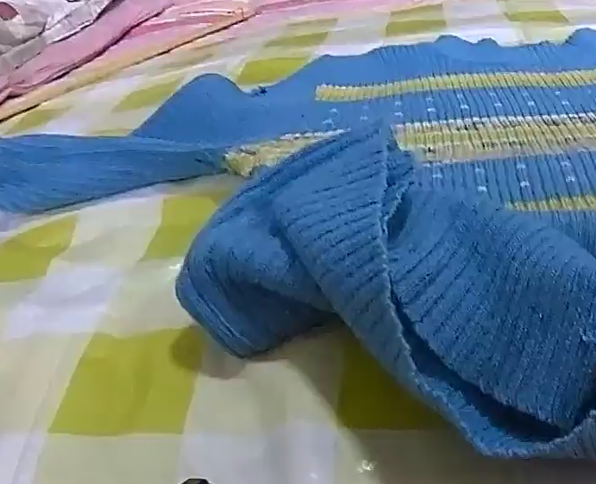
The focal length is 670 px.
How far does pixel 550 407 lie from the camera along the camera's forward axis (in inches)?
6.74

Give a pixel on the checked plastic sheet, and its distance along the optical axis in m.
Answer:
(272, 429), 0.214 m

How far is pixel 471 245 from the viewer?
0.706ft

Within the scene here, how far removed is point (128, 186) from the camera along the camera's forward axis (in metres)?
0.38

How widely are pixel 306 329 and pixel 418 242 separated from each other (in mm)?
56

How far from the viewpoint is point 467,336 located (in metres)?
0.20

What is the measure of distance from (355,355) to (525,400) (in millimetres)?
72

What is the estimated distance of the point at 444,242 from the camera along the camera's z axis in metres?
0.22

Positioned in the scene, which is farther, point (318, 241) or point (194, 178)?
point (194, 178)

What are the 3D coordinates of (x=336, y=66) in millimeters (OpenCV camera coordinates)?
(24, -124, 458)

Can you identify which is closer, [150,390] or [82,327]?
[150,390]

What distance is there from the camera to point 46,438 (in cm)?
23.2

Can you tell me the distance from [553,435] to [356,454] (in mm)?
62

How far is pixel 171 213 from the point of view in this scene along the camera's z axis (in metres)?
0.36

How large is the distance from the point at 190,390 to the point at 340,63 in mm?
295

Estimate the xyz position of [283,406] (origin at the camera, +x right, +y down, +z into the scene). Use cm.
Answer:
(-0.6, 5.5, 22.1)

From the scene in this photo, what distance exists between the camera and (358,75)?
0.45 meters

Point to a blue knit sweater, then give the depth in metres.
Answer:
[575, 250], 0.189 metres

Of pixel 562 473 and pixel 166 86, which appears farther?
pixel 166 86
